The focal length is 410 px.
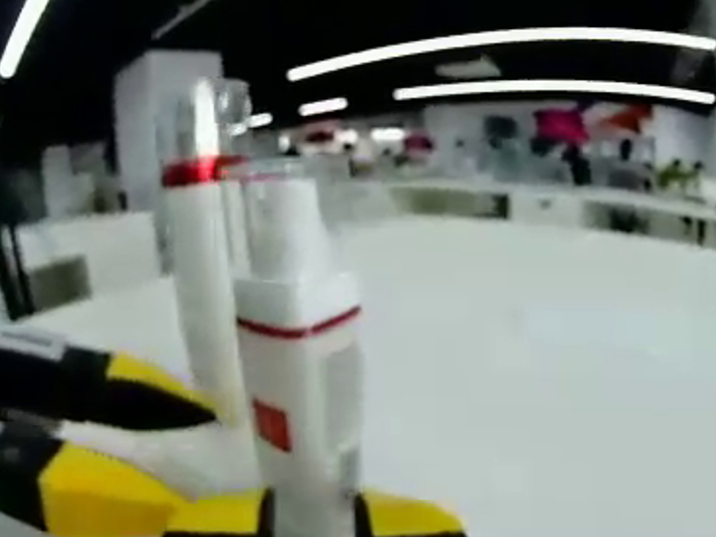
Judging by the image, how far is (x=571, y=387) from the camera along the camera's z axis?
0.214 m

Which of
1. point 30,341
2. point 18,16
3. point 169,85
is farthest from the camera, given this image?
point 169,85

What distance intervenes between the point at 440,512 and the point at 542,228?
2.570ft

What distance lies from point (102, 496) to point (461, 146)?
512.0cm

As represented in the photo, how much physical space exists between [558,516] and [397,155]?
16.687 ft

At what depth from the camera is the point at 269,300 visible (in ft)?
0.320

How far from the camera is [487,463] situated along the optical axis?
16.0cm

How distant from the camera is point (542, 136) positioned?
4296 mm

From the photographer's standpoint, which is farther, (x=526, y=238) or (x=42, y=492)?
(x=526, y=238)

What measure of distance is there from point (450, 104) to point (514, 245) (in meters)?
4.616

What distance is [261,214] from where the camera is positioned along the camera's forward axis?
0.096 metres

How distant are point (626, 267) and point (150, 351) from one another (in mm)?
554

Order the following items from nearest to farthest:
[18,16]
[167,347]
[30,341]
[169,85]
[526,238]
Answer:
1. [30,341]
2. [167,347]
3. [526,238]
4. [18,16]
5. [169,85]

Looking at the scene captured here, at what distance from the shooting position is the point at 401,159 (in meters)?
4.967

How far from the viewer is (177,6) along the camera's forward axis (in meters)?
3.326

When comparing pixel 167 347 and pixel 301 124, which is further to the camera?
pixel 301 124

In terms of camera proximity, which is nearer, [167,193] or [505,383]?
[167,193]

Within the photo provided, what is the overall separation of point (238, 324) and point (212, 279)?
74mm

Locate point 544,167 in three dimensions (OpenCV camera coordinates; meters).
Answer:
(1.914, -1.064, 3.906)

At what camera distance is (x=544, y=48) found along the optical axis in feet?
13.566

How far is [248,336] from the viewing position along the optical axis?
0.339 ft

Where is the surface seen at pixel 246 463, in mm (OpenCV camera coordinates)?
(-49, 87, 167)

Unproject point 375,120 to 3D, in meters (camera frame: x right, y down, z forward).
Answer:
(0.240, -1.830, 4.928)
